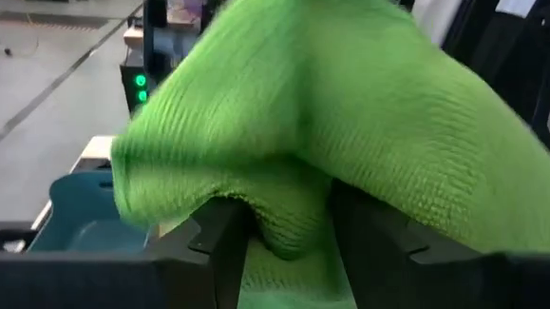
TCP correction for the green towel at (313, 94): Right by 0.1 inches, then up by 1.5 inches
lens-to-green towel at (313, 94) distance: 3.4 inches
